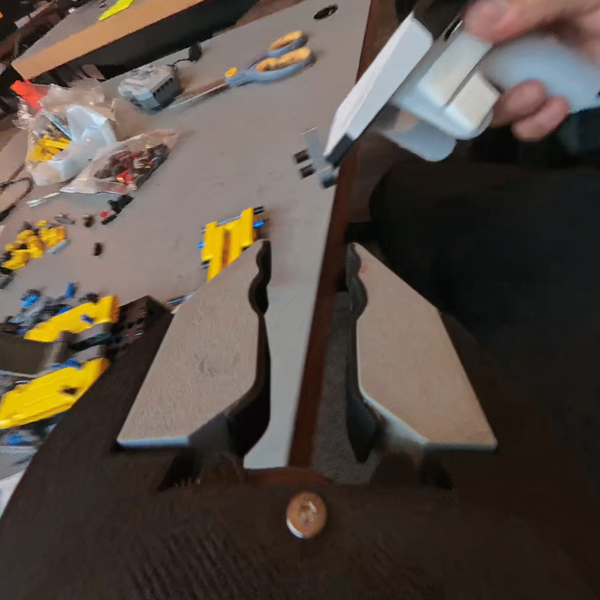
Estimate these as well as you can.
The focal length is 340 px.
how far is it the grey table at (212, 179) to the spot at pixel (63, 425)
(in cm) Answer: 29.6 centimeters
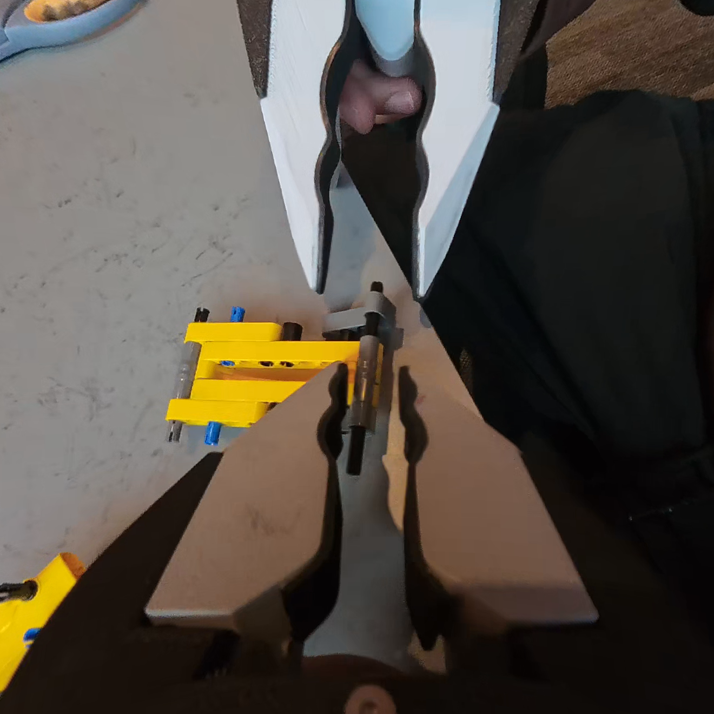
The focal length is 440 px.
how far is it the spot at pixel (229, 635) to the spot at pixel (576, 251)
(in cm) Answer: 27.9 centimeters
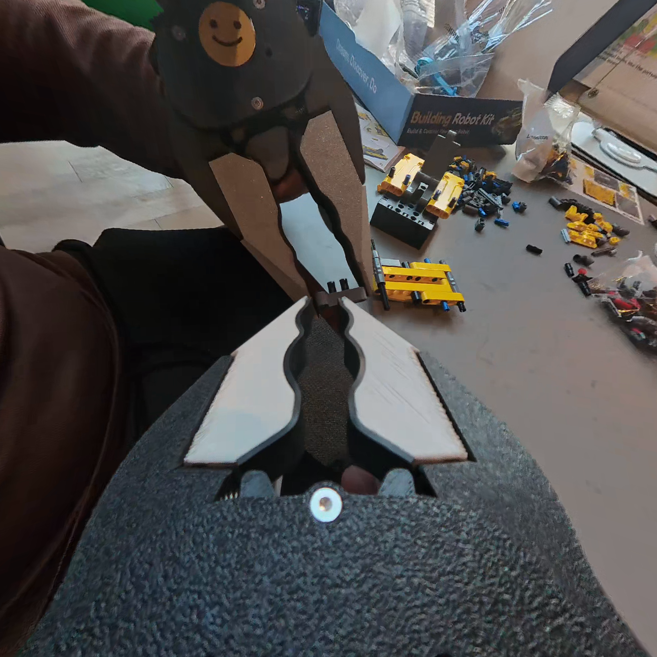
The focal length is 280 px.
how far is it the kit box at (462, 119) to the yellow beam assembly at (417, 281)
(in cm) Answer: 29.3 centimeters
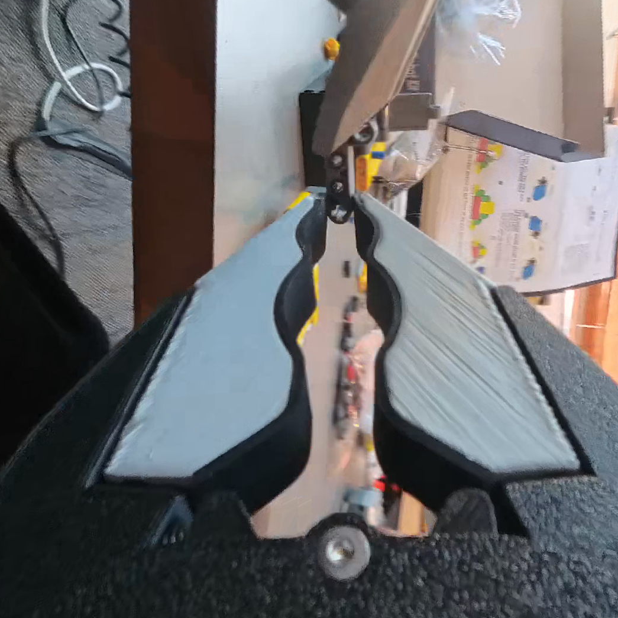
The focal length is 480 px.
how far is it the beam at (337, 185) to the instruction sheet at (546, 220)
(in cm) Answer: 71.4 centimeters
